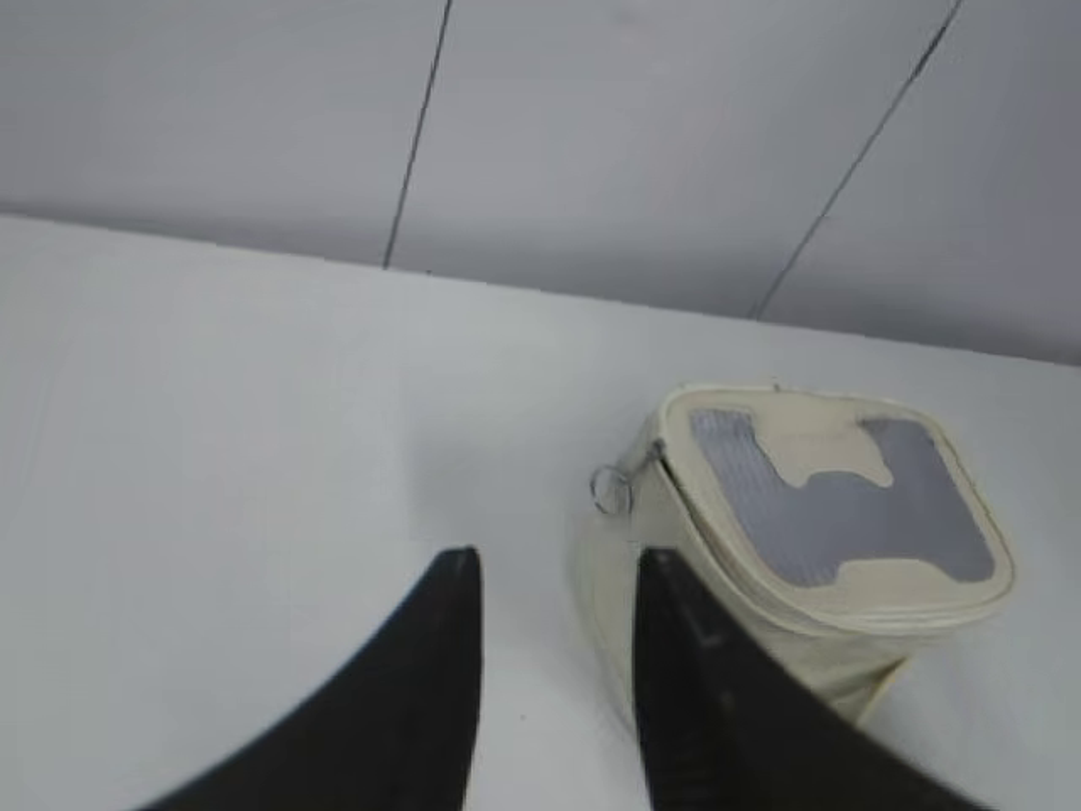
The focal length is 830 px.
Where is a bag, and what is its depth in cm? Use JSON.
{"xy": [831, 516], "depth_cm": 40.5}
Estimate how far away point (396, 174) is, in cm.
65.9
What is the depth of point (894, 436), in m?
0.463
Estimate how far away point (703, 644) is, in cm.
8.9
